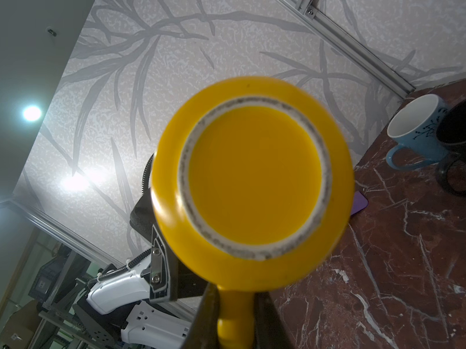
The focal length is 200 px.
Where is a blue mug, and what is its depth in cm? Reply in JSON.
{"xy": [415, 133], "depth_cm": 32.5}
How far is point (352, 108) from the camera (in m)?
0.633
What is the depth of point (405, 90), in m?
0.589
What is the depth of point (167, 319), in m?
0.422
